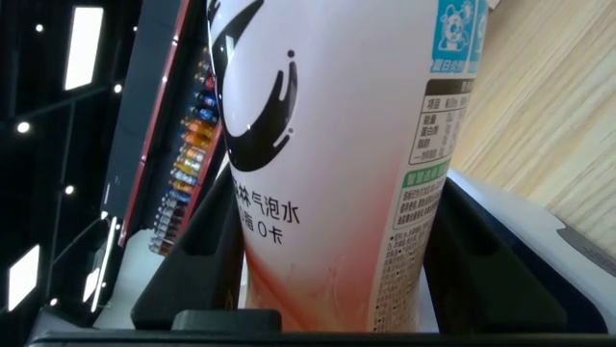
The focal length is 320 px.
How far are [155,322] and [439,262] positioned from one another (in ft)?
0.243

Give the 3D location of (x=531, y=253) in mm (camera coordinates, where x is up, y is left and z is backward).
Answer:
(-28, -79, -110)

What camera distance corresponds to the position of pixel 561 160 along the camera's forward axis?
18.5 centimetres

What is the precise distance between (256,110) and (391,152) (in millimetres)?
29

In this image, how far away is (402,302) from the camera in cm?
9.1

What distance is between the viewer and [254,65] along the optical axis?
0.061m

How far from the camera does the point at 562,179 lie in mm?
179

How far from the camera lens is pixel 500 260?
7.6 centimetres

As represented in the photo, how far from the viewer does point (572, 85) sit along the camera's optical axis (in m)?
0.195

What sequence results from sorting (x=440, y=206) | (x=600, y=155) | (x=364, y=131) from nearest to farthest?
(x=364, y=131) < (x=440, y=206) < (x=600, y=155)

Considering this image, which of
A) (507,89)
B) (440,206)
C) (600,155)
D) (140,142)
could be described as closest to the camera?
(440,206)

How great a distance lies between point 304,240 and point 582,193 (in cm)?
17.3

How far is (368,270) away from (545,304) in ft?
0.122

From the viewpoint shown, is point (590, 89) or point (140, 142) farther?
point (140, 142)

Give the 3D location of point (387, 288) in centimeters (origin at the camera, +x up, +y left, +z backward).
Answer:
(-3.1, -2.2, -8.4)

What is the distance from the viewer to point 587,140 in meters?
0.175

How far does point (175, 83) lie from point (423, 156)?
6.648ft

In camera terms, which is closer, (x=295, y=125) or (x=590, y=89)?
(x=295, y=125)

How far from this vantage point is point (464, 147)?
0.893 feet

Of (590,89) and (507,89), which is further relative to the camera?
(507,89)

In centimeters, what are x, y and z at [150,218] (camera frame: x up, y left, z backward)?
(-30.8, 107.8, -217.2)

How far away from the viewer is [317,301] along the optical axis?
0.083 metres

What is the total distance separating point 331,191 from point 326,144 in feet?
0.036
